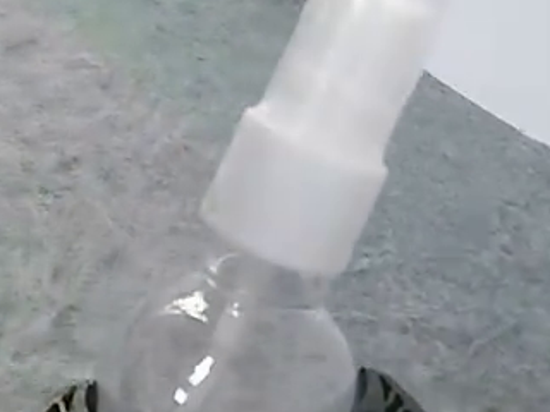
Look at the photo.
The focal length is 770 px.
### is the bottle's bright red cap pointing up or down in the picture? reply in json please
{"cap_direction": "up", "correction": "the cap is white, not bright red"}

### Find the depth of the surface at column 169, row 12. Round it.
20 in

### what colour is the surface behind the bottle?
mottled grey

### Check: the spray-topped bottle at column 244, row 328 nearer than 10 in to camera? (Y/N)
Y

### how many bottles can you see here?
there's one bottle in view.

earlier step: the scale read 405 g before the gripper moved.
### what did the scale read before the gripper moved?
the scale read 405 g.

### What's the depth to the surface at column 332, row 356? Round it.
5 in

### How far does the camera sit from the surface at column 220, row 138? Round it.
16 in

